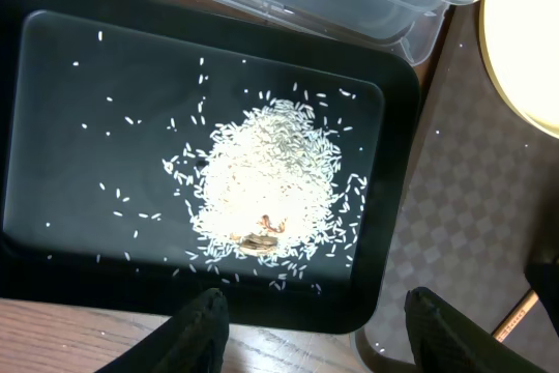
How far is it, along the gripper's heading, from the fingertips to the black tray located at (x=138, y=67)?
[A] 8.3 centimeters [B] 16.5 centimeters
[B] 16.5 centimeters
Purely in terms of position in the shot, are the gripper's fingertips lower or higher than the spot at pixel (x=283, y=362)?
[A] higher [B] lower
[A] higher
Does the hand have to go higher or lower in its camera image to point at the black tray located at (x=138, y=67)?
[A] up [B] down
[A] up
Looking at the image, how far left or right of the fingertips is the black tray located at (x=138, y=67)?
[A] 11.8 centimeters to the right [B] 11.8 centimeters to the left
[B] 11.8 centimeters to the left
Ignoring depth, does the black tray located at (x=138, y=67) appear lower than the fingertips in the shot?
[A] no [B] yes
[A] no
